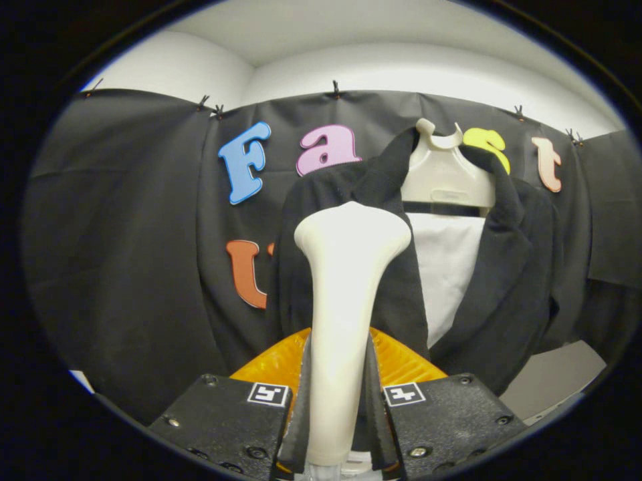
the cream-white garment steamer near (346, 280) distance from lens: 12 cm
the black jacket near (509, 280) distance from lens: 17 cm
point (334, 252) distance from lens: 13 cm
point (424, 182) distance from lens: 22 cm
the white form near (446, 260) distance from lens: 20 cm
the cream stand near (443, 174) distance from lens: 22 cm
